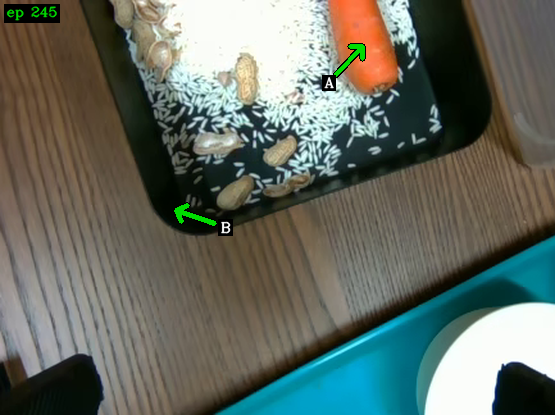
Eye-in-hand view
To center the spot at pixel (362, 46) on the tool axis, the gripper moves 3.5 cm right and 6.3 cm up.
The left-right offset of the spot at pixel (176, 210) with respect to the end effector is 6.8 cm left.
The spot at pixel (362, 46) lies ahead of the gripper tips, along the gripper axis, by 17.6 cm.
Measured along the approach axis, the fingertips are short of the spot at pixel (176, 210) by 14.4 cm.
